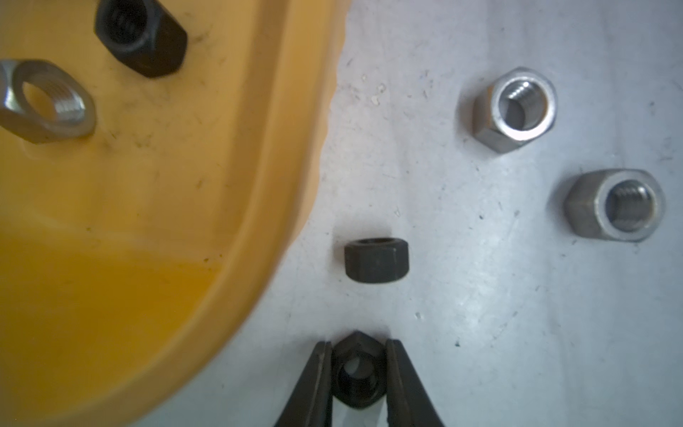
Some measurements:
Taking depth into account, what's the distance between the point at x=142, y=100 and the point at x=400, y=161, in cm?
Around 10 cm, point to point.
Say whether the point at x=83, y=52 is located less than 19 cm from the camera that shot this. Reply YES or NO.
YES.
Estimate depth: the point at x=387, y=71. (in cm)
The depth is 9 cm.
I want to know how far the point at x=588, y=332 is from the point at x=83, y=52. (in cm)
Roughly 22 cm in a straight line.
